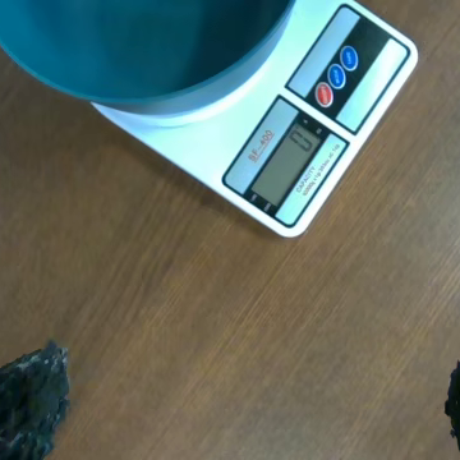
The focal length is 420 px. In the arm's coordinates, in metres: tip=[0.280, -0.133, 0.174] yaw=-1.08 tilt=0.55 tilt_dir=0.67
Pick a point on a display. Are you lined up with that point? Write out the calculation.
Display: at (294, 152)
Going straight down, the gripper lands at: (293, 305)
Offset right in the picture ≈ 0.002 m
Offset up in the picture ≈ 0.099 m
Picture right, in the arm's axes = (cos(yaw), sin(yaw)) = (cos(-1.08), sin(-1.08)) = (0.471, -0.882)
Picture up, in the arm's axes = (-sin(yaw), cos(yaw)) = (0.882, 0.471)
Move = offset right · picture right + offset up · picture up = 0.002 · (0.471, -0.882) + 0.099 · (0.882, 0.471) = (0.088, 0.045) m
New position = tip + move = (0.280, -0.133) + (0.088, 0.045) = (0.368, -0.088) m
Length of the move = √(0.088² + 0.045²) = 0.099 m
Lined up (within 0.02 m)? 0.099 ≥ 0.02, so no
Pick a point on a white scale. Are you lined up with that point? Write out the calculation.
White scale: at (268, 146)
Going straight down, the gripper lands at: (293, 305)
Offset right in the picture ≈ -0.014 m
Offset up in the picture ≈ 0.103 m
Picture right, in the arm's axes = (cos(yaw), sin(yaw)) = (cos(-1.08), sin(-1.08)) = (0.471, -0.882)
Picture up, in the arm's axes = (-sin(yaw), cos(yaw)) = (0.882, 0.471)
Move = offset right · picture right + offset up · picture up = -0.014 · (0.471, -0.882) + 0.103 · (0.882, 0.471) = (0.084, 0.061) m
New position = tip + move = (0.280, -0.133) + (0.084, 0.061) = (0.364, -0.072) m
Length of the move = √(0.084² + 0.061²) = 0.104 m
Lined up (within 0.02 m)? 0.104 ≥ 0.02, so no
